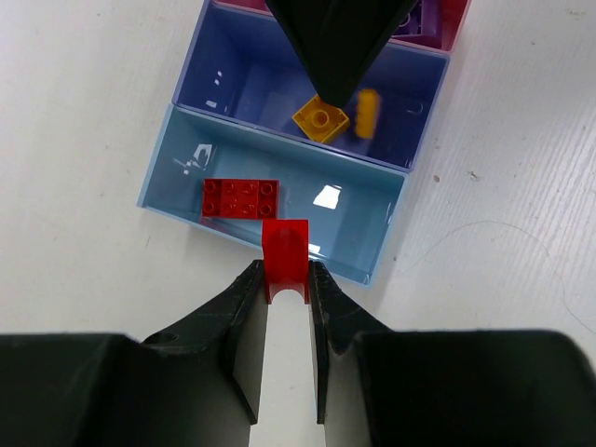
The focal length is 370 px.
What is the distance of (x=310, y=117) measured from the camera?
0.281 metres

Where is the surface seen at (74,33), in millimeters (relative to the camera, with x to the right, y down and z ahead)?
(-218, -188, 348)

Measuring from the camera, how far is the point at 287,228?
0.411ft

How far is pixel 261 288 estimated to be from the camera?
5.08 inches

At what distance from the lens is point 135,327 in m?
0.328

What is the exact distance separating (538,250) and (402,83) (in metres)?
0.159

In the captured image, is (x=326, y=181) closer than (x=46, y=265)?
Yes

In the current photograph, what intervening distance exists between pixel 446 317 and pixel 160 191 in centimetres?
23.3

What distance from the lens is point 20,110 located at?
1.173 ft

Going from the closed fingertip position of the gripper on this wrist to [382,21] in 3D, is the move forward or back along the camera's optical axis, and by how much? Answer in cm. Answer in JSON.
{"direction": "back", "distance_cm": 1.8}

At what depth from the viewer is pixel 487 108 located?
278 millimetres

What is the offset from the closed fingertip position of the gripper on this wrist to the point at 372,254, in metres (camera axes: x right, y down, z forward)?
(0.062, 0.004, 0.136)

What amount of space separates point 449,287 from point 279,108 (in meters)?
0.199

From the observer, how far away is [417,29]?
0.870 feet

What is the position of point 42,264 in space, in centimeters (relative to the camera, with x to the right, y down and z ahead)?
(-25.0, 3.5, 34.8)

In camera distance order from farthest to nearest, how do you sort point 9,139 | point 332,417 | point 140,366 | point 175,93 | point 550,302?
point 9,139, point 550,302, point 175,93, point 332,417, point 140,366

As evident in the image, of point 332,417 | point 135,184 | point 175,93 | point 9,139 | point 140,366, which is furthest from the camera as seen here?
point 9,139

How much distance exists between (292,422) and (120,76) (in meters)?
0.345

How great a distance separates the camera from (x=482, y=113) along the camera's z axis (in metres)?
0.278

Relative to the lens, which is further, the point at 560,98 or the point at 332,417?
the point at 560,98

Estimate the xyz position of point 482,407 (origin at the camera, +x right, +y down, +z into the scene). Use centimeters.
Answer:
(1.5, 1.5, 2.9)

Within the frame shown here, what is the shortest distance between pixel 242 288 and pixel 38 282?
336 mm

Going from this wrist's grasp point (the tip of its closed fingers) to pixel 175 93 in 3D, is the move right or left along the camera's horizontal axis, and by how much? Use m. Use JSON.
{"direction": "left", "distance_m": 0.079}

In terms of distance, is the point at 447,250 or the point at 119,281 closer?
the point at 447,250

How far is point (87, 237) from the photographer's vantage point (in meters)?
0.340

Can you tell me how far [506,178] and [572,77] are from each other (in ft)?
0.286

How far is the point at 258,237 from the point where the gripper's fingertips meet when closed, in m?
0.147
